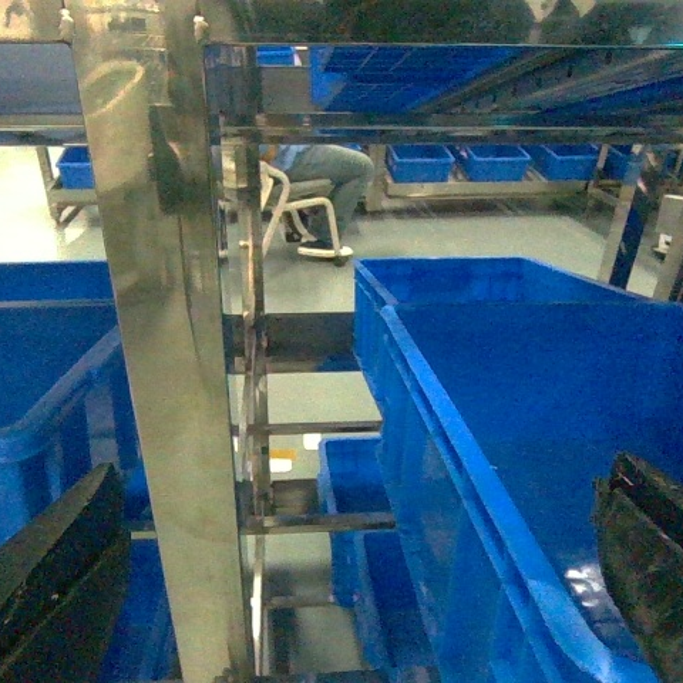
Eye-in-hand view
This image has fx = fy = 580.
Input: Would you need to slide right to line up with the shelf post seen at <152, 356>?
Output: Nope.
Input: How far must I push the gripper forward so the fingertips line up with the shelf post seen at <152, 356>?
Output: 11.2 cm.
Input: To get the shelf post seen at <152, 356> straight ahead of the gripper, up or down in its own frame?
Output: Down.
